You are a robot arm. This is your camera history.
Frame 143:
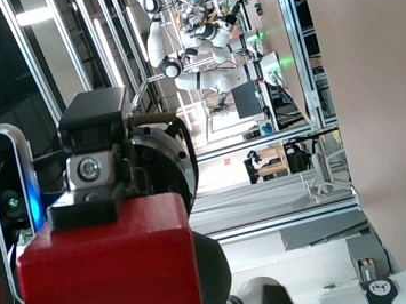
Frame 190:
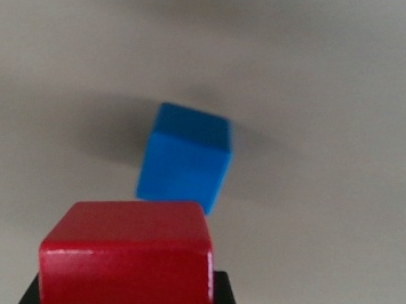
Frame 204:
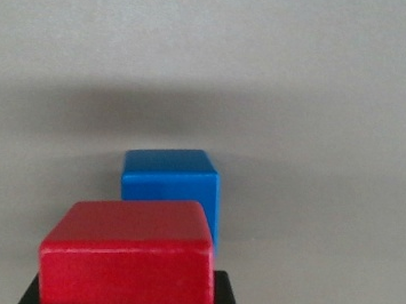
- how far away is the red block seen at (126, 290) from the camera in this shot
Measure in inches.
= 5.0
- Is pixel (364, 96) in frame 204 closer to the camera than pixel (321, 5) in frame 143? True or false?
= True
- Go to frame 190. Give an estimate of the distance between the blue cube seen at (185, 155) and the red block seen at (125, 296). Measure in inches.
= 5.5
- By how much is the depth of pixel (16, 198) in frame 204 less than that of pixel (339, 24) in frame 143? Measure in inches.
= 29.3
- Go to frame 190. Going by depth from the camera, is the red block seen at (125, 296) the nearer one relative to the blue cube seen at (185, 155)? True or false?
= True
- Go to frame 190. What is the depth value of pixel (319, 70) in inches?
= 11.2
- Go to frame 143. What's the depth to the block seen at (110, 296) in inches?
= 6.3
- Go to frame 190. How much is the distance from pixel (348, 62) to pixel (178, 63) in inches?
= 4.2
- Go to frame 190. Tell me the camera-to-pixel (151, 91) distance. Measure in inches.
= 11.6
